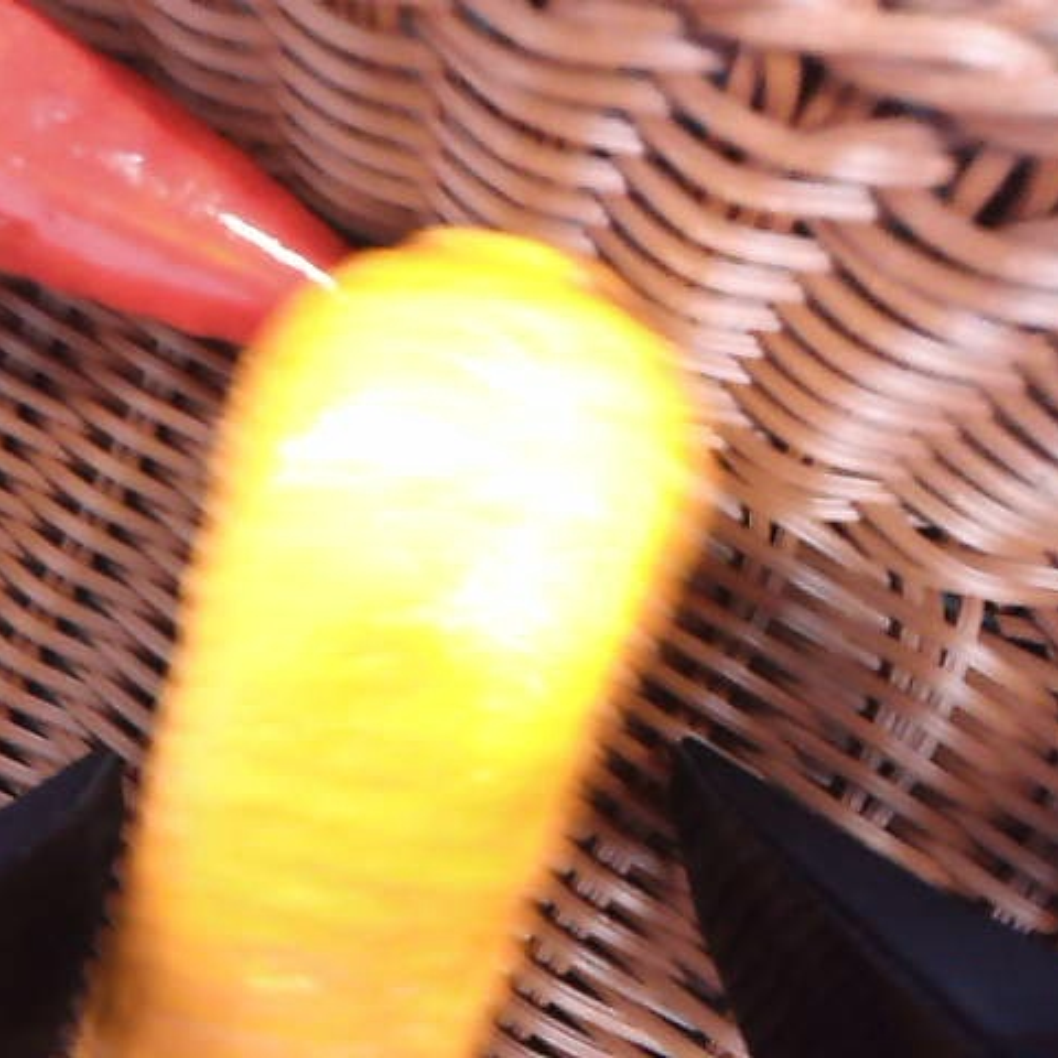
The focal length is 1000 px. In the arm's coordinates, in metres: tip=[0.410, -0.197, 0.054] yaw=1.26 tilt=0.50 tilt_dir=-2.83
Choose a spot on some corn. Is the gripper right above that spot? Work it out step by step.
Corn: at (415, 664)
Going straight down, the gripper lands at: (408, 770)
Error right in the picture ≈ 0.011 m
Error up in the picture ≈ 0.016 m
Picture right, in the arm's axes = (cos(yaw), sin(yaw)) = (cos(1.26), sin(1.26)) = (0.306, 0.952)
Picture up, in the arm's axes = (-sin(yaw), cos(yaw)) = (-0.952, 0.306)
Move = error right · picture right + error up · picture up = 0.011 · (0.306, 0.952) + 0.016 · (-0.952, 0.306) = (-0.012, 0.015) m
Goal = tip + move = (0.410, -0.197) + (-0.012, 0.015) = (0.398, -0.182) m
Distance to move = √((-0.012)² + 0.015²) = 0.019 m
Lined up (within 0.02 m)? 0.019 < 0.02, so yes
